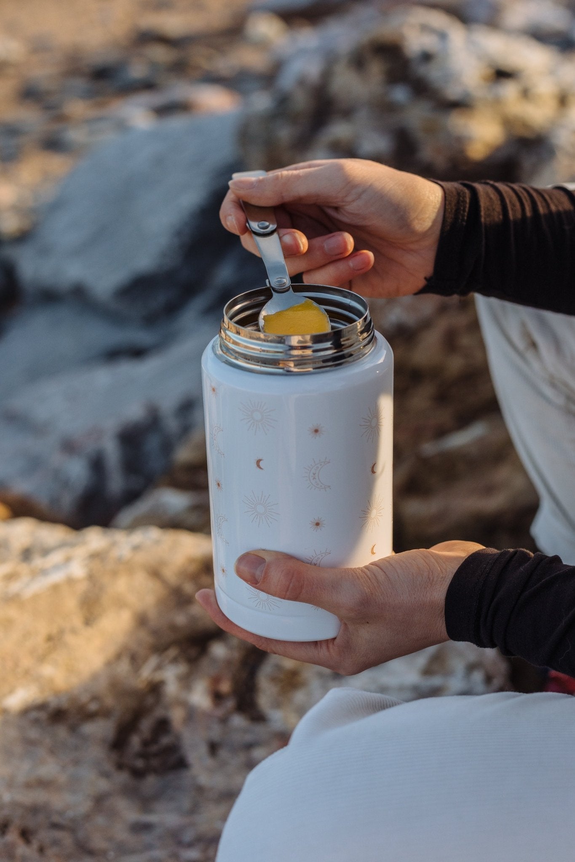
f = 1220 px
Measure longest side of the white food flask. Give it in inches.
7.1 inches
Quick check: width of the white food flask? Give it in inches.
3.7 inches
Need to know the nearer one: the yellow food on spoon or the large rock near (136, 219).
the yellow food on spoon
